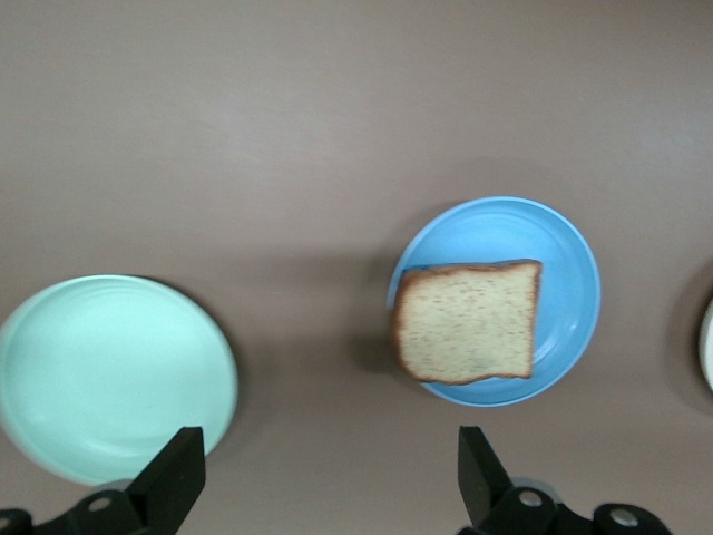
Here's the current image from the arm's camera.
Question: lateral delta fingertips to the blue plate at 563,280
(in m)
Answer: 0.205 to the right

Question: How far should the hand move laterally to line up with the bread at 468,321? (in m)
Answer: 0.108 to the right

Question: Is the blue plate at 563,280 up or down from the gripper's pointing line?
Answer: up

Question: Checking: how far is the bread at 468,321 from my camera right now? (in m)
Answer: 0.389

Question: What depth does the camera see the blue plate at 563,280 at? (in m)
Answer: 0.414

